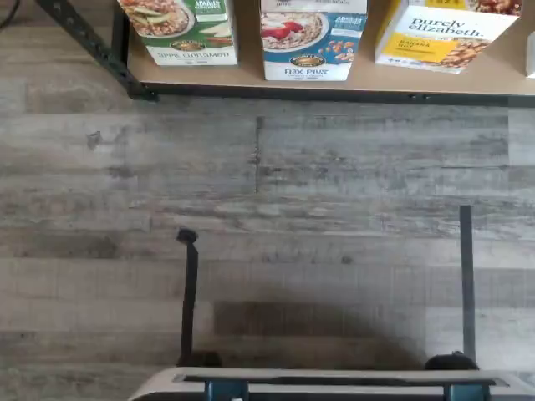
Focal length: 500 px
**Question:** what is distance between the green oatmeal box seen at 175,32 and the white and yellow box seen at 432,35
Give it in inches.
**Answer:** About 13.1in.

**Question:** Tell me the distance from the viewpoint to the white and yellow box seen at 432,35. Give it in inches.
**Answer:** About 25.7in.

